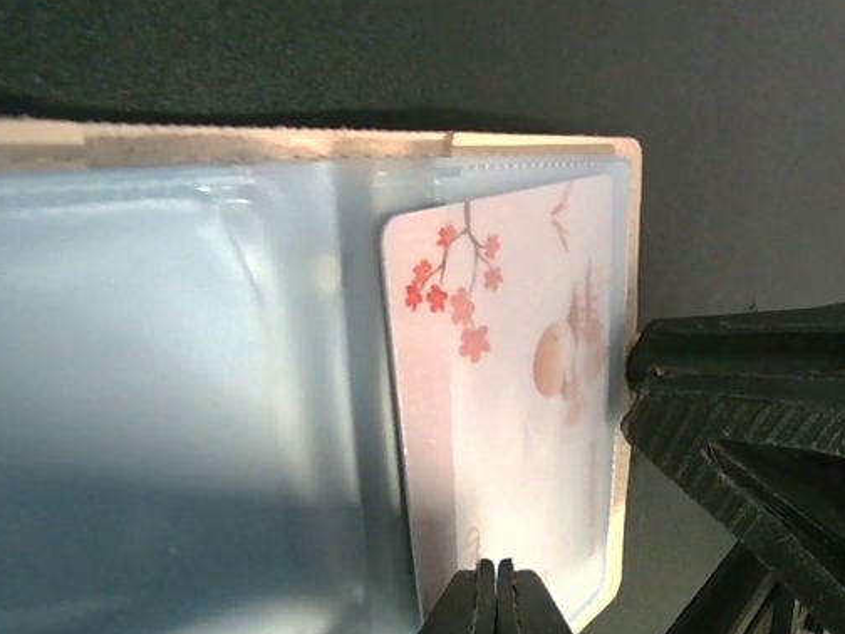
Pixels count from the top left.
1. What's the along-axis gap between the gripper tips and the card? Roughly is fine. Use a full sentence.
Counting only the direction the gripper points, the card is ahead of the jaw tips by 25 mm.
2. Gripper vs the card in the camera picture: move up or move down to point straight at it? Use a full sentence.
To line up on the card, the camera view shows the gripper should go up.
